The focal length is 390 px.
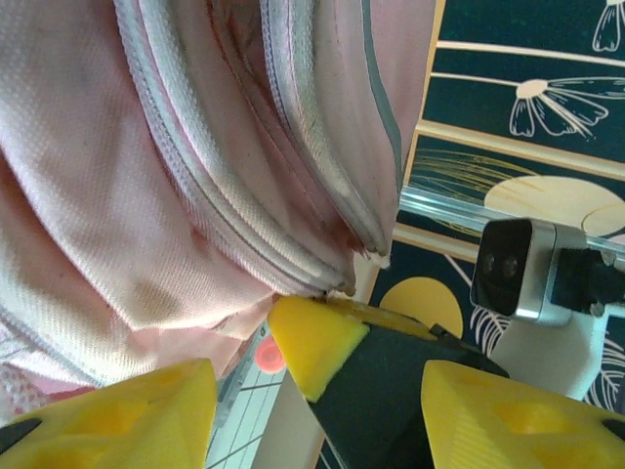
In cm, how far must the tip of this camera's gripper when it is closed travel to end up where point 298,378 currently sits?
4.7

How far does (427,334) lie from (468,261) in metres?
0.776

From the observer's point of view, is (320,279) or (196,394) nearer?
(196,394)

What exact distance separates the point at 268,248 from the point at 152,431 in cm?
7.5

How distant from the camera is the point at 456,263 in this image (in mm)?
863

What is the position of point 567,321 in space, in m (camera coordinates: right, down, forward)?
(0.098, 0.032, 0.146)

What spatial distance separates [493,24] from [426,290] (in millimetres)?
546

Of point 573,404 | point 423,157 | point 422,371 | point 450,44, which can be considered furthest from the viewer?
point 423,157

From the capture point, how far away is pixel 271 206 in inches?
4.89

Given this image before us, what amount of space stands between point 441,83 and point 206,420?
1.937ft

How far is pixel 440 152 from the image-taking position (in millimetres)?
725

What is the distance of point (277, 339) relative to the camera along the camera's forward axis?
0.493 feet

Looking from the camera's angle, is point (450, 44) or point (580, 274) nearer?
point (580, 274)

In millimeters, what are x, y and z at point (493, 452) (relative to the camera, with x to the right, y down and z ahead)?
(29, 34, 60)

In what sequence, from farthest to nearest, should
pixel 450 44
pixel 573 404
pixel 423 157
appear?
pixel 423 157, pixel 450 44, pixel 573 404

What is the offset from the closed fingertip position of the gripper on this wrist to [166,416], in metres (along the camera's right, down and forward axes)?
(-0.026, -0.004, -0.029)

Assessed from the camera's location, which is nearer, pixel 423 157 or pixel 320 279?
pixel 320 279

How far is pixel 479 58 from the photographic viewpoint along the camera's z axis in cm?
50.3

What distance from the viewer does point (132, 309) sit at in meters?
0.113

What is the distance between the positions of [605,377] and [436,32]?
68.6 centimetres

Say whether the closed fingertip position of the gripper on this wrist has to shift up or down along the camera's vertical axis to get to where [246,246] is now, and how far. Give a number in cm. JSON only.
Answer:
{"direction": "up", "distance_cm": 3.1}

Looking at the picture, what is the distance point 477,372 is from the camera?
83 mm

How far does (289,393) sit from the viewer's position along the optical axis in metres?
0.793

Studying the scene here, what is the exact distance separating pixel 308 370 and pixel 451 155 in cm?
67.4

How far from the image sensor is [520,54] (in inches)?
18.70

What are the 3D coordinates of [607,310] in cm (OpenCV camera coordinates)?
(10.9, 2.7, 14.1)

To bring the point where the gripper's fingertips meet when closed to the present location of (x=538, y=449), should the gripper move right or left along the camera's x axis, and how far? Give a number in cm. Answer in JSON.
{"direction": "right", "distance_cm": 3.3}
